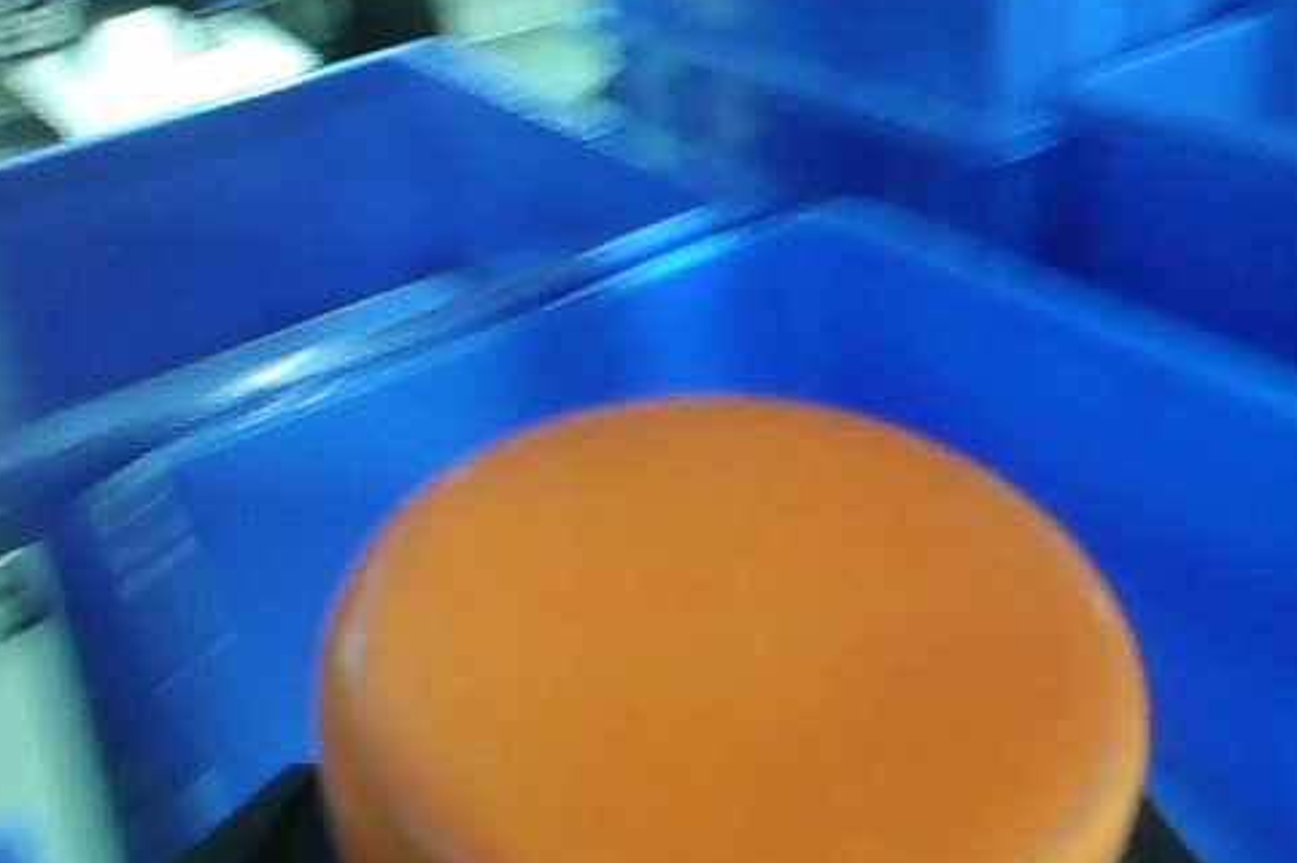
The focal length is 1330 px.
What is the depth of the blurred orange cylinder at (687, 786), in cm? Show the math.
True size ≈ 4.7 cm
Opposite edges: (324, 786), (1141, 786)
Size in pixels = 1141 − 324 = 817 px
Distance = focal length × true size ÷ size in pixels = 1330 × 4.7 ÷ 817 = 7.7 cm
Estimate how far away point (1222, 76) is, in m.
0.69
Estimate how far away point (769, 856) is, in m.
0.07
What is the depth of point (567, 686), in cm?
7.7
